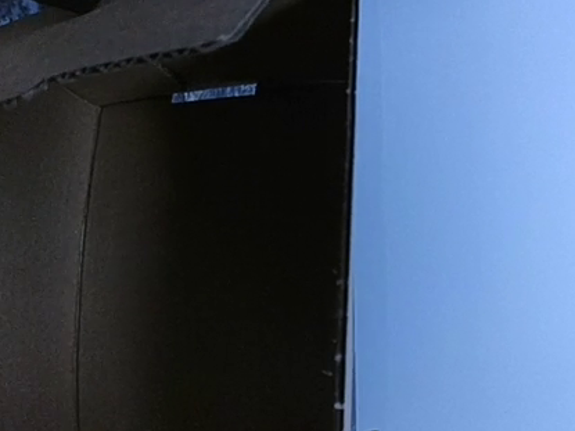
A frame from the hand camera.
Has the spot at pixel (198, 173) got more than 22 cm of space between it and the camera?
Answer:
Nope
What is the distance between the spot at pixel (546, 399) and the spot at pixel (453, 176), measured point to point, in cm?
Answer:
approx 32.9 cm
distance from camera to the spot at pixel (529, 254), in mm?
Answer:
Depth: 547 mm.
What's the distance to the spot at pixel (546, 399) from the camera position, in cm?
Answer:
Somewhere near 53.6 cm.
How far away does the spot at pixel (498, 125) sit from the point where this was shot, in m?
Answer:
Looks like 0.559 m.
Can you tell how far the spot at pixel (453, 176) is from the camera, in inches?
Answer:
Roughly 22.8 in.
